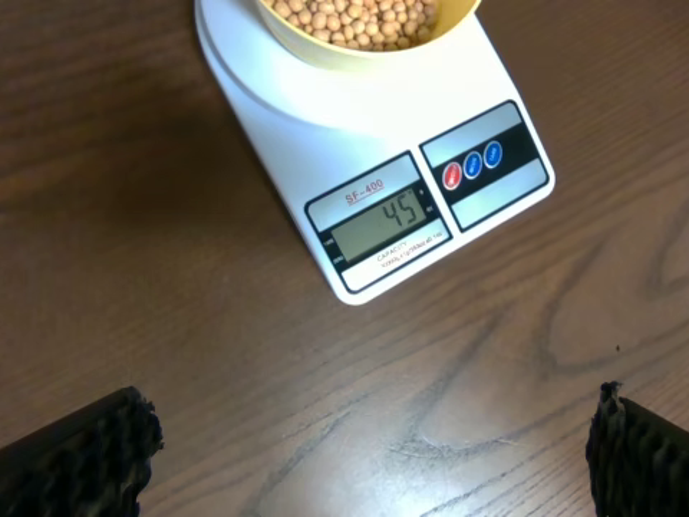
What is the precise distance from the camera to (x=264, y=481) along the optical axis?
0.828 feet

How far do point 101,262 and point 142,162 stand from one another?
5.7 cm

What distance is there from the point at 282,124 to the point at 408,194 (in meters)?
0.077

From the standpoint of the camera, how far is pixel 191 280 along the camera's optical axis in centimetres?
25.7

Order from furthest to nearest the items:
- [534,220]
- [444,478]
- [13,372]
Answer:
[534,220] → [444,478] → [13,372]

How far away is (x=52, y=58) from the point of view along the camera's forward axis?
0.852 feet

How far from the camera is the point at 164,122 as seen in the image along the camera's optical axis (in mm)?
264

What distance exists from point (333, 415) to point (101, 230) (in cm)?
15.9

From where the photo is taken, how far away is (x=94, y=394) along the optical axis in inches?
9.70

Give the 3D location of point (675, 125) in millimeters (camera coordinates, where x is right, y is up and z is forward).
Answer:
(231, 93, 307)

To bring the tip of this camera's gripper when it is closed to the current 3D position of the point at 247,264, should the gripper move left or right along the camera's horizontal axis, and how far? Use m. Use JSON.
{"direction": "left", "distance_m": 0.059}

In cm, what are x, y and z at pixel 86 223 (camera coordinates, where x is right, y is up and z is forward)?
(-13.5, 1.8, 25.4)

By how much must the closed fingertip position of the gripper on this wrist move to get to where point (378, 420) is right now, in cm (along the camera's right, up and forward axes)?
(1.4, -5.8, 16.8)

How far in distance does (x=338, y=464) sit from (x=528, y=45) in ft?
0.939

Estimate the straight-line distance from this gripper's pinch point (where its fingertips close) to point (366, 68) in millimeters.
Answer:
169

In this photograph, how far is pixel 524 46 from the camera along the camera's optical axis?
0.297m

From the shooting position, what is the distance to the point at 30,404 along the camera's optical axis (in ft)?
0.795

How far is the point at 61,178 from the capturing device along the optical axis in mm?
254

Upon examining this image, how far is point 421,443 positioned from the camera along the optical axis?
0.869ft

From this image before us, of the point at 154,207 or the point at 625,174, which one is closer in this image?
the point at 154,207

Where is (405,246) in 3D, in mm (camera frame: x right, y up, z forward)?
(34, 7, 257)

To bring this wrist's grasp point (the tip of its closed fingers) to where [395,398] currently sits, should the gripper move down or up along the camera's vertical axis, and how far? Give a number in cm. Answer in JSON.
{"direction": "down", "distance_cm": 4.6}

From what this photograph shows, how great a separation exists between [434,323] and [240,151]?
149 millimetres

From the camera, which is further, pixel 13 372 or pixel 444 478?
pixel 444 478

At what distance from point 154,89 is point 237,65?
0.195ft

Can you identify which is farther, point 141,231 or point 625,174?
point 625,174

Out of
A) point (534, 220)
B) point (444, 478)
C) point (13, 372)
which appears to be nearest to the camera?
point (13, 372)
